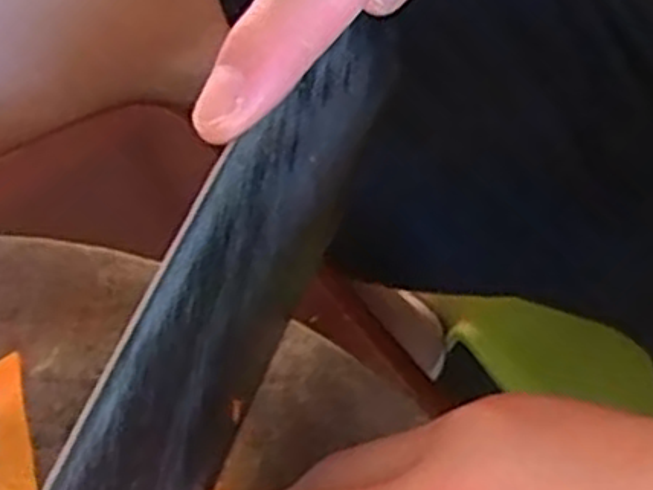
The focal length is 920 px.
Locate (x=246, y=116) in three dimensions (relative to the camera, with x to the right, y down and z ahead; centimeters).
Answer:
(-1.6, -2.5, 18.3)

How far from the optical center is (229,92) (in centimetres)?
18.3

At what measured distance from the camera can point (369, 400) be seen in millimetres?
248

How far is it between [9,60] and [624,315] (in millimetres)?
284

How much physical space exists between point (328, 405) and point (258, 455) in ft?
0.077

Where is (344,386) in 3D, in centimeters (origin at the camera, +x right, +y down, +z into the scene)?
(0.5, 3.9, 25.0)

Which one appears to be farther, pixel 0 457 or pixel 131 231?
pixel 131 231

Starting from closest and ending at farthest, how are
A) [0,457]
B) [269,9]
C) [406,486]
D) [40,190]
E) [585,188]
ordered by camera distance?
[406,486] < [269,9] < [0,457] < [40,190] < [585,188]

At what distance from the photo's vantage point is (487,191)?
16.57 inches

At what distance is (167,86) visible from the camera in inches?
14.12

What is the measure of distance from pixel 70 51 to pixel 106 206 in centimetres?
5.9

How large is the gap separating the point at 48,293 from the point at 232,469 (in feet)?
0.248

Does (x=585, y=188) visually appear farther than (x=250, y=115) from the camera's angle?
Yes

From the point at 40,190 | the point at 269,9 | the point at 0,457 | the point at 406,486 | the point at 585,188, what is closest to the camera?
the point at 406,486

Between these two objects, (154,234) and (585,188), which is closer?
(154,234)

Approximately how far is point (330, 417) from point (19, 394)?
84 mm

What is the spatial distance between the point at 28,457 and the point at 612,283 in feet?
0.911

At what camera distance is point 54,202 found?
0.337 meters

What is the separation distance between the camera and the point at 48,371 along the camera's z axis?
25.0cm

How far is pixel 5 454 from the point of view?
236 mm

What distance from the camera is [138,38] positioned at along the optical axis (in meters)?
0.348

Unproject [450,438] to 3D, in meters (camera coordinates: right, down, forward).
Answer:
(0.023, 0.036, 0.168)

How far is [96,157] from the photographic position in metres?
0.346
